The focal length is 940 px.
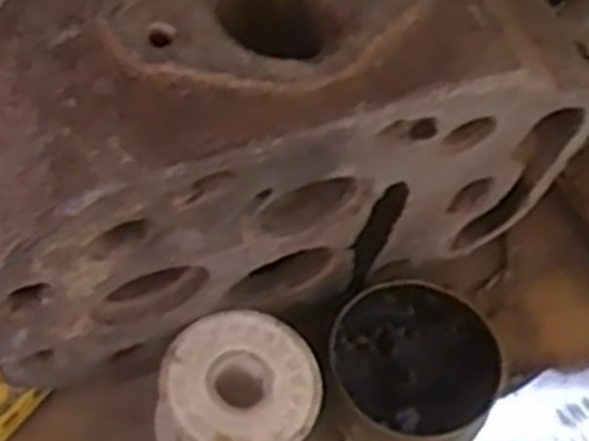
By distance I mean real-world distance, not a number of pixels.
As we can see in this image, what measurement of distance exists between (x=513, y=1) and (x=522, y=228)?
0.475 feet

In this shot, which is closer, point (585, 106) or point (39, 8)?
point (39, 8)

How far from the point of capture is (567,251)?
41.7 centimetres

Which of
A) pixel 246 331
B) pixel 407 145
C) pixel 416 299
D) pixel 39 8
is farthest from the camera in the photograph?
pixel 416 299

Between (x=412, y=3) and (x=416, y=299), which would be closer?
(x=412, y=3)

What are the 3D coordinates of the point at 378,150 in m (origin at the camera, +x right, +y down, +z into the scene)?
(0.023, -0.019, 0.271)

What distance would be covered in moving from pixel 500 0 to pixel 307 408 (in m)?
0.145

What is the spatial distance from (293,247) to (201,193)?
0.068 m

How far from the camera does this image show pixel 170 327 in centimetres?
32.8

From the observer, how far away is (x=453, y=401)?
0.371m

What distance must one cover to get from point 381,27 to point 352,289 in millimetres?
129

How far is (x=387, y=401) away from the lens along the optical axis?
1.194ft

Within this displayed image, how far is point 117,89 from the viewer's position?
24.1cm

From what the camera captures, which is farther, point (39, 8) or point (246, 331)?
point (246, 331)

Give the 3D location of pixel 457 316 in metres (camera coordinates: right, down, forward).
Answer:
(0.062, 0.037, 0.371)

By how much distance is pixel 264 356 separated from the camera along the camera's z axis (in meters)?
0.329

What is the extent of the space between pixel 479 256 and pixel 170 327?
0.148m

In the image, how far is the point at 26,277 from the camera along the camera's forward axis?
0.249 meters

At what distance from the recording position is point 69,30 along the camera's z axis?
0.812ft

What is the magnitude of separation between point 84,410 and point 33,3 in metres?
0.174

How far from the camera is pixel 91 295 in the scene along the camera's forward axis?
10.90 inches

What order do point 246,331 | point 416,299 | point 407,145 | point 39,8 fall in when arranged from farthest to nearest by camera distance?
point 416,299 → point 246,331 → point 407,145 → point 39,8

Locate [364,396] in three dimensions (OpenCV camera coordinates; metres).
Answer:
(0.026, 0.068, 0.363)
